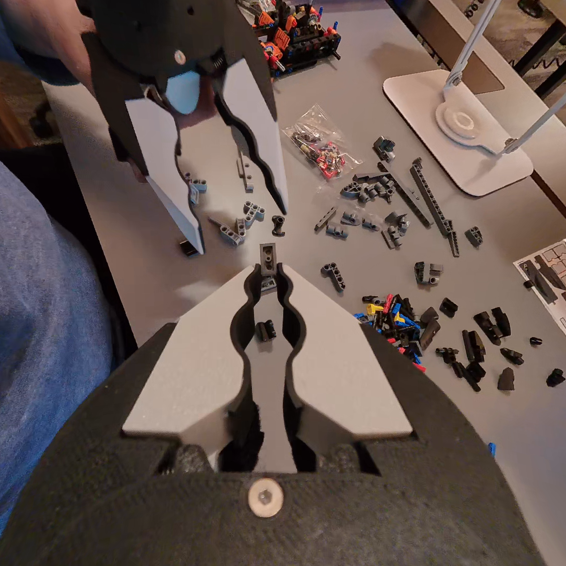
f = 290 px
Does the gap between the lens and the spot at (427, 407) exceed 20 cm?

nope

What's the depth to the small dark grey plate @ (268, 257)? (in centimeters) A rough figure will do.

15 cm or so.

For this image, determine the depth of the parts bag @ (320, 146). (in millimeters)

Depth: 366 mm.

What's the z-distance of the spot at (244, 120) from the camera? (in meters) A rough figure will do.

0.20 m.

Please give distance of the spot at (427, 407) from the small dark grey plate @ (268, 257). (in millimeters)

Looks like 99 mm.

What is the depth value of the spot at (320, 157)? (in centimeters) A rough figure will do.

36 cm from the camera.

